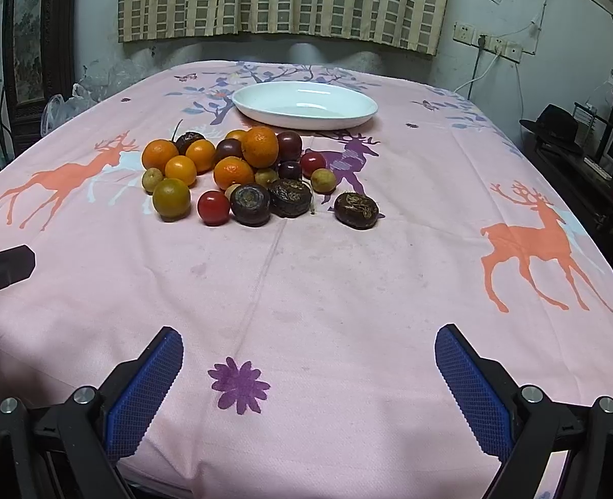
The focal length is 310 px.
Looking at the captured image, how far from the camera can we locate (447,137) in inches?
19.46

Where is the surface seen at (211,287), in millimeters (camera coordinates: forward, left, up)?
(220, 69, -28)

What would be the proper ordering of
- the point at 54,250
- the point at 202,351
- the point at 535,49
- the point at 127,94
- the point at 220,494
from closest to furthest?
the point at 220,494
the point at 202,351
the point at 54,250
the point at 127,94
the point at 535,49

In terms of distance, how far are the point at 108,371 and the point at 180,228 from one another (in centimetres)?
15.1

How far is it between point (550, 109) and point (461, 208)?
3.833 ft

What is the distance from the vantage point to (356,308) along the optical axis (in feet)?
0.71

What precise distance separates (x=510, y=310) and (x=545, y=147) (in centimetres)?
125.9

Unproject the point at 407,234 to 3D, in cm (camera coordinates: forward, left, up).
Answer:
(28.7, -9.6, 1.4)

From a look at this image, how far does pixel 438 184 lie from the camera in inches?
14.42

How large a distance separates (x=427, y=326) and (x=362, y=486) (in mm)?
122

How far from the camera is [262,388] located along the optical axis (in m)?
0.16

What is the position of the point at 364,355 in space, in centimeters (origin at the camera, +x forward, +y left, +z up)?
(18.4, -3.5, -6.5)

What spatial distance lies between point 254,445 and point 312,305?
10.6cm

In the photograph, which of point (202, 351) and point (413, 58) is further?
point (413, 58)

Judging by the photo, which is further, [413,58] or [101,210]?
[413,58]

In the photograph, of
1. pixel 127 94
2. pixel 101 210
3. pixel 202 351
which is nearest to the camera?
pixel 202 351

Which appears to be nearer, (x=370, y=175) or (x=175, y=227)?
(x=175, y=227)

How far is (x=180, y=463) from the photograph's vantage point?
118 millimetres

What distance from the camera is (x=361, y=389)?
0.16 meters

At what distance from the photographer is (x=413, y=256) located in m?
0.26

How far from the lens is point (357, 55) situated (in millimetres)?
1120

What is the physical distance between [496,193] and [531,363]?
0.846ft

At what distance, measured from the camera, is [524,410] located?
0.06 m
